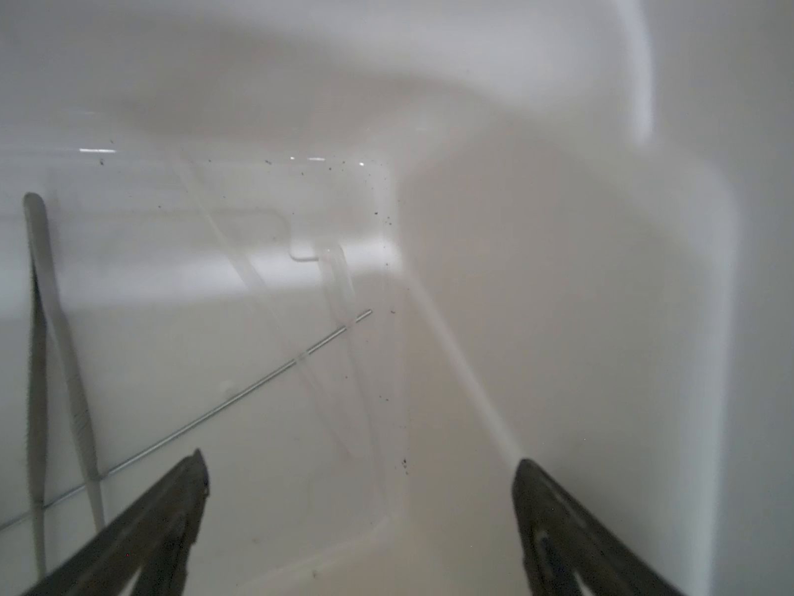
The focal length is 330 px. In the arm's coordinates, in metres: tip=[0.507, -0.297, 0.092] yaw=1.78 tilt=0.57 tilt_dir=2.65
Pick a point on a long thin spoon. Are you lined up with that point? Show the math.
Long thin spoon: pixel (243, 395)
Going straight down, the gripper lands at: (303, 400)
Error right in the picture: about -0.025 m
Error up in the picture: about 0.006 m
Picture right, in the arm's axes = (cos(yaw), sin(yaw)) = (cos(1.78), sin(1.78)) = (-0.208, 0.978)
Picture up, in the arm's axes = (-sin(yaw), cos(yaw)) = (-0.978, -0.208)
Move = error right * picture right + error up * picture up = -0.025 * (-0.208, 0.978) + 0.006 * (-0.978, -0.208) = (-0.001, -0.026) m
Goal = tip + move = (0.507, -0.297) + (-0.001, -0.026) = (0.506, -0.323) m
Length of the move = sqrt((-0.001)^2 + (-0.026)^2) = 0.026 m
Lined up (within 0.02 m)? 0.026 >= 0.02, so no
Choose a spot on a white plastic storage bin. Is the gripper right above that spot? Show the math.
White plastic storage bin: pixel (573, 309)
Going straight down, the gripper lands at: (303, 400)
Error right in the picture: about 0.050 m
Error up in the picture: about 0.046 m
Picture right, in the arm's axes = (cos(yaw), sin(yaw)) = (cos(1.78), sin(1.78)) = (-0.208, 0.978)
Picture up, in the arm's axes = (-sin(yaw), cos(yaw)) = (-0.978, -0.208)
Move = error right * picture right + error up * picture up = 0.050 * (-0.208, 0.978) + 0.046 * (-0.978, -0.208) = (-0.055, 0.039) m
Goal = tip + move = (0.507, -0.297) + (-0.055, 0.039) = (0.452, -0.258) m
Length of the move = sqrt((-0.055)^2 + 0.039^2) = 0.067 m
Lined up (within 0.02 m)? 0.067 >= 0.02, so no
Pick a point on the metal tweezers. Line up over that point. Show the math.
Metal tweezers: pixel (37, 361)
Going straight down, the gripper lands at: (303, 400)
Error right in the picture: about -0.092 m
Error up in the picture: about 0.027 m
Picture right, in the arm's axes = (cos(yaw), sin(yaw)) = (cos(1.78), sin(1.78)) = (-0.208, 0.978)
Picture up, in the arm's axes = (-sin(yaw), cos(yaw)) = (-0.978, -0.208)
Move = error right * picture right + error up * picture up = -0.092 * (-0.208, 0.978) + 0.027 * (-0.978, -0.208) = (-0.007, -0.096) m
Goal = tip + move = (0.507, -0.297) + (-0.007, -0.096) = (0.500, -0.393) m
Length of the move = sqrt((-0.007)^2 + (-0.096)^2) = 0.096 m
Lined up before moving (within 0.02 m)? 0.096 >= 0.02, so no
